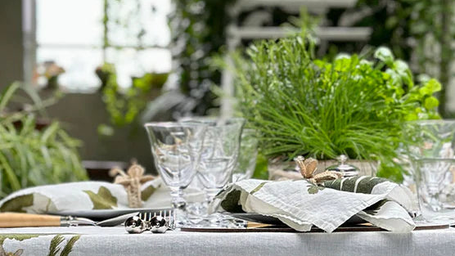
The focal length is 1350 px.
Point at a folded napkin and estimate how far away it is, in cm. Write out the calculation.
Position in the image: (324, 202)
Edge pixels: (219, 199), (411, 206)
Apparent size = sqrt((411 - 219)**2 + (206 - 199)**2) = 192 px
Real size ~ 24.5 cm
Depth = focal length * real size / apparent size = 1350 * 24.5 / 192 = 172.3 cm
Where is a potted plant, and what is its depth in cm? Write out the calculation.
Position in the image: (329, 102)
Edge pixels: (235, 91), (437, 114)
Apparent size = sqrt((437 - 235)**2 + (114 - 91)**2) = 203 px
Real size ~ 31.9 cm
Depth = focal length * real size / apparent size = 1350 * 31.9 / 203 = 212.1 cm
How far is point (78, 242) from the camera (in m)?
1.70
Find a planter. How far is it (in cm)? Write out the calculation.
Position in the image: (322, 164)
Edge pixels: (268, 170), (378, 165)
Apparent size = sqrt((378 - 268)**2 + (170 - 165)**2) = 110 px
Real size ~ 17.8 cm
Depth = focal length * real size / apparent size = 1350 * 17.8 / 110 = 218.5 cm
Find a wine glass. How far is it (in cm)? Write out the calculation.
Position in the image: (176, 158)
Edge pixels: (173, 121), (180, 226)
Apparent size = sqrt((180 - 173)**2 + (226 - 121)**2) = 105 px
Real size ~ 14.9 cm
Depth = focal length * real size / apparent size = 1350 * 14.9 / 105 = 191.6 cm
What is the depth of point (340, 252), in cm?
170.6
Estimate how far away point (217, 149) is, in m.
1.90
